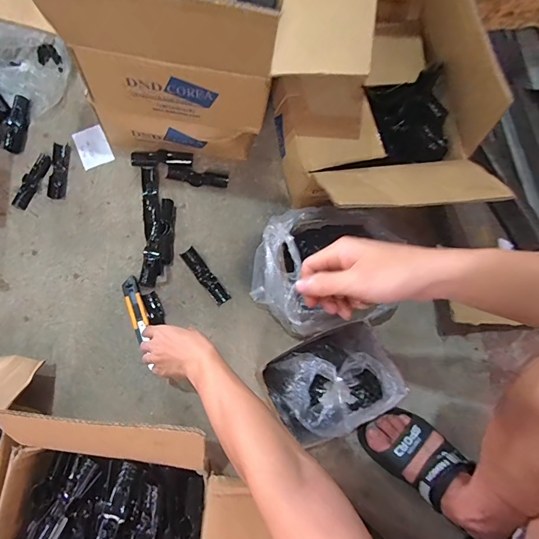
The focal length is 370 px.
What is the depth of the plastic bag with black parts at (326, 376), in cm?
63.7
